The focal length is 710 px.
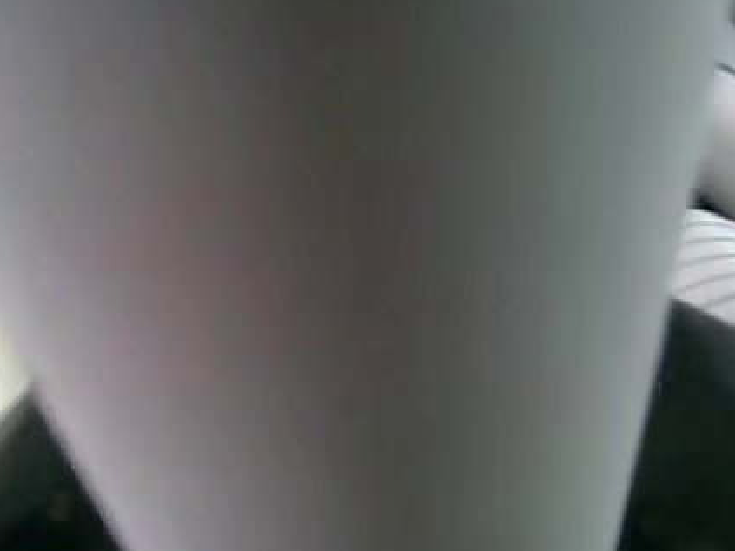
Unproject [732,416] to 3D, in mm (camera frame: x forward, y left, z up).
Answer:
(65, -32, -12)

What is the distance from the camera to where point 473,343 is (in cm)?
5.3

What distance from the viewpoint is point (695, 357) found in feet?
0.228

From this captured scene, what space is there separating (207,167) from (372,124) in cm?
1.1

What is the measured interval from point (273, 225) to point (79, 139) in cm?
1.5

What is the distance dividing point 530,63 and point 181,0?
0.076ft

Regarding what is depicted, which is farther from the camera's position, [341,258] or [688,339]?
[688,339]

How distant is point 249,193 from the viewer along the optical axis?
0.153 ft

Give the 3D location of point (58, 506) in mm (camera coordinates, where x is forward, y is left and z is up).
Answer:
(60, 27, -20)

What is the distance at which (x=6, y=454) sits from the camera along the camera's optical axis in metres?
0.061

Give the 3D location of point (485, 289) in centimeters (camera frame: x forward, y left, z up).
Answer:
(5.1, -0.8, -0.1)

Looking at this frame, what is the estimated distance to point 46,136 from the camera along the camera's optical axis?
0.164 feet

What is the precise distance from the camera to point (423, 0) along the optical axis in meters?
0.043

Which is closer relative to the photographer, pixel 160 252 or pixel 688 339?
pixel 160 252

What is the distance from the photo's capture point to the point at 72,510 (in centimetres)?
6.1

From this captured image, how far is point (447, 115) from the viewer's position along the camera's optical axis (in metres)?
0.046

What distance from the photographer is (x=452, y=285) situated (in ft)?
0.166

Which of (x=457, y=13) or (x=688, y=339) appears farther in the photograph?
(x=688, y=339)
